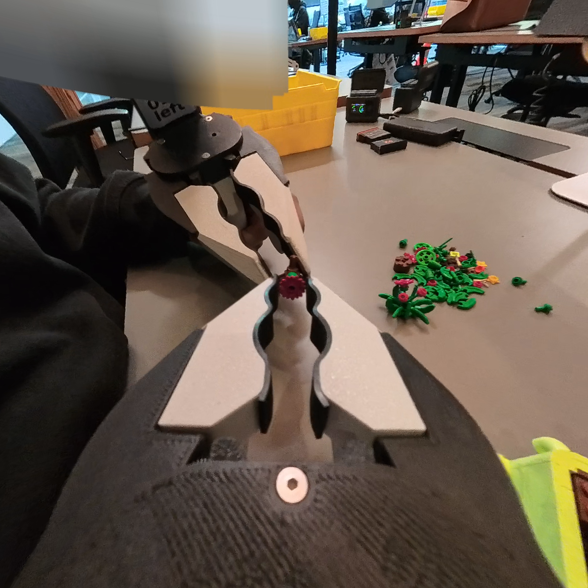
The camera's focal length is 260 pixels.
Prompt: Quick one: depth of point column 289, row 271?
Response: 6.2 inches

Prompt: Could you figure out which of point column 448, row 59 and point column 113, row 117 is farther away?
Response: point column 448, row 59

Prompt: What distance is point column 67, row 282 from the camera at?
Response: 9.0 inches

Prompt: What is the depth value of point column 524, row 423?
Response: 6.3 inches

